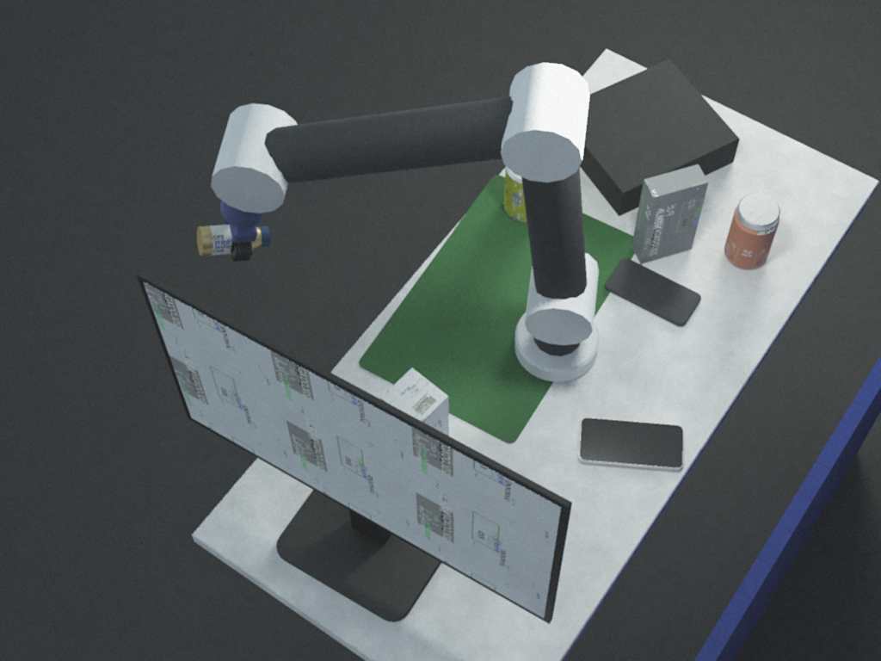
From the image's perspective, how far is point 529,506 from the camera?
1510 millimetres

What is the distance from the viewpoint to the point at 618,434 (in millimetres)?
2016

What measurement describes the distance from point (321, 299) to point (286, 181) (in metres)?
1.38

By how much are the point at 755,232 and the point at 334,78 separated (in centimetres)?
169.6

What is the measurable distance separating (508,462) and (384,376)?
9.47 inches

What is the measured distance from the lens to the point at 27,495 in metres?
2.89

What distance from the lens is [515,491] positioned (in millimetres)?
1498

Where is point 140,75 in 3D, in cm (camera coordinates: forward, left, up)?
(353.3, 78.9, 67.1)

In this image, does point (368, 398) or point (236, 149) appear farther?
point (236, 149)

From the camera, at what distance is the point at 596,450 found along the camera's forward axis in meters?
2.00

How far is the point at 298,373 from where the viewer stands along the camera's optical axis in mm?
1582

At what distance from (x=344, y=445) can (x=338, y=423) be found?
5.3cm

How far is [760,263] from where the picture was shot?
2172mm

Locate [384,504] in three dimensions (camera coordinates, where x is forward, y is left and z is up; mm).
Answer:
(1763, 74, -229)

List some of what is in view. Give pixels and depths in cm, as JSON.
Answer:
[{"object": "jar", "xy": [752, 231], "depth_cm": 209.5}, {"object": "phone", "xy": [631, 443], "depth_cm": 200.7}]

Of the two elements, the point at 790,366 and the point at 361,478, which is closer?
the point at 361,478

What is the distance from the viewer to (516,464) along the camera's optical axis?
2.00m

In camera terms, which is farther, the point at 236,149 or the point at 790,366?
the point at 790,366
